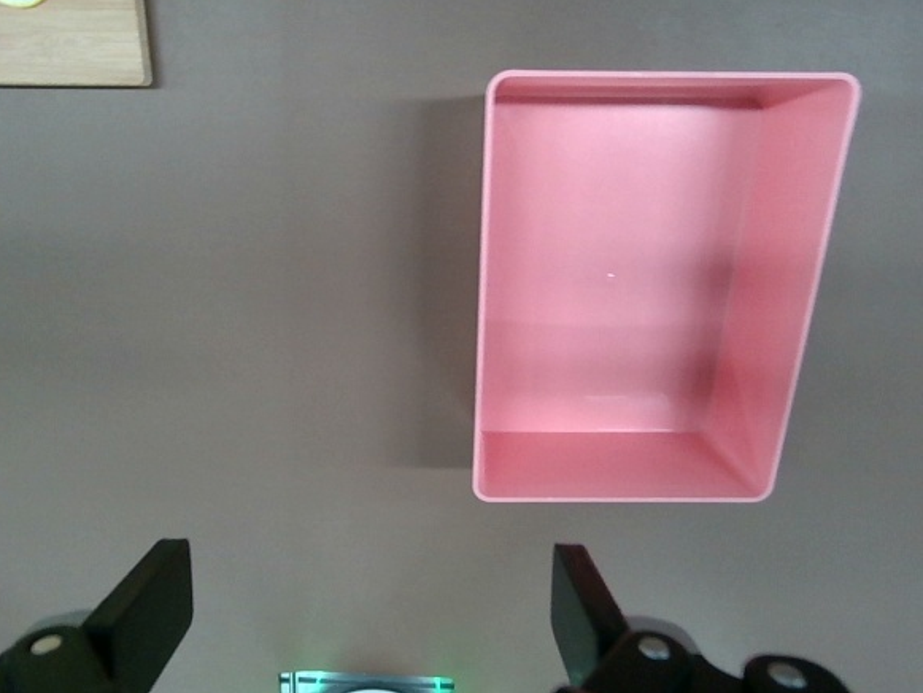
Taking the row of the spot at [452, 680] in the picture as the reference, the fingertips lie above it.
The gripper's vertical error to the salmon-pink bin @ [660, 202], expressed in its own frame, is 126mm up.
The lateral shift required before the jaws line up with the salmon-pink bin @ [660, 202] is 215mm to the right.
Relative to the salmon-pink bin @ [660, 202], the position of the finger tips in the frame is lower.
